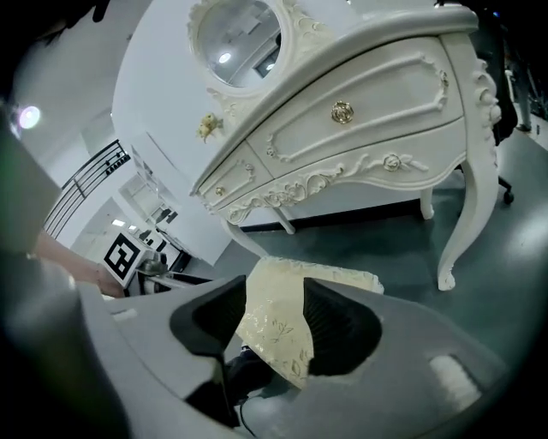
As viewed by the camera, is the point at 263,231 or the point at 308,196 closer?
the point at 308,196

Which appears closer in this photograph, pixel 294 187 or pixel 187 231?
pixel 294 187

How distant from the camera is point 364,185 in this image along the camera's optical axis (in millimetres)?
598

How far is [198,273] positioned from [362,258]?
2029mm

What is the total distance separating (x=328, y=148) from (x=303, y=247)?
0.805 meters

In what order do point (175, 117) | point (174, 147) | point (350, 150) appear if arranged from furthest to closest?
point (174, 147) → point (175, 117) → point (350, 150)

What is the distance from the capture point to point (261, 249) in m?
0.792

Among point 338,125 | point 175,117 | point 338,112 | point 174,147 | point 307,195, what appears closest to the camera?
point 338,112

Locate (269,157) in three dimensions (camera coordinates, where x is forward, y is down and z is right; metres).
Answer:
(0.275, -0.133, -0.012)

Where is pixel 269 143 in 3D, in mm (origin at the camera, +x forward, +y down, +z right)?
(246, -151, -11)

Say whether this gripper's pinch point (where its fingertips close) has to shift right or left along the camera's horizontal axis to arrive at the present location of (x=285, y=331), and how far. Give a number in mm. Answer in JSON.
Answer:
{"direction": "right", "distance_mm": 29}

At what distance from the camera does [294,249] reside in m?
0.962

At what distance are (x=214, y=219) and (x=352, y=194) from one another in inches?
61.89

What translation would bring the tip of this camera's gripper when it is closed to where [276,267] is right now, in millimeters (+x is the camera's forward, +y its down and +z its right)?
(250, 94, 14)

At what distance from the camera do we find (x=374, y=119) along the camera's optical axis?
4.86 inches

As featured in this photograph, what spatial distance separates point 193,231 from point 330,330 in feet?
5.594

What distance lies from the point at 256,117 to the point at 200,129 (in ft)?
2.233

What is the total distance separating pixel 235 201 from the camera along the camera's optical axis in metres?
0.446

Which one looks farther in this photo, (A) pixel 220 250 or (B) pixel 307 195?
(A) pixel 220 250

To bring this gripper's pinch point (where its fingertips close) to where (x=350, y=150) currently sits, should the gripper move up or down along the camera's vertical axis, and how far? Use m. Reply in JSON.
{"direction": "up", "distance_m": 0.161}

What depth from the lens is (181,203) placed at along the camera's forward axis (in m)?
1.355

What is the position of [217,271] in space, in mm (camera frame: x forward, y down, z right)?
(1404, 652, -687)

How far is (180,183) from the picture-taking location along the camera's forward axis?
135.1cm

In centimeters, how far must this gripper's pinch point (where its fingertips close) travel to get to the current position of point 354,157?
21.8

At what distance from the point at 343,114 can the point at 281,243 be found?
102.4cm

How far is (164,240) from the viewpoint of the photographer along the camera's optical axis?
212.4cm

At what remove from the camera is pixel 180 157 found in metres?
1.113
